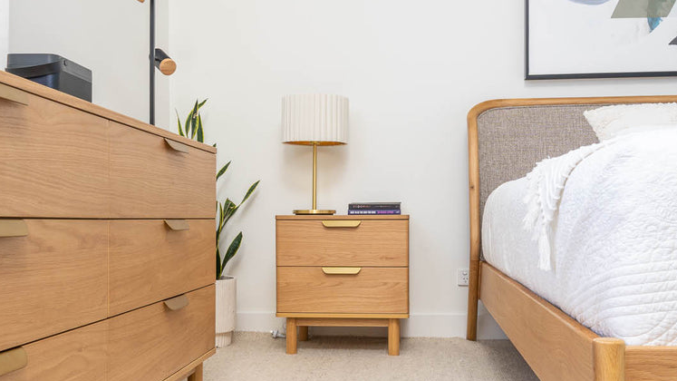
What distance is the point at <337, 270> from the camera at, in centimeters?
291.6 cm
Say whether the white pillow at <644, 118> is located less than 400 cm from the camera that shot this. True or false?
true
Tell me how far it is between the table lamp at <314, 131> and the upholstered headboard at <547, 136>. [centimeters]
96.6 cm
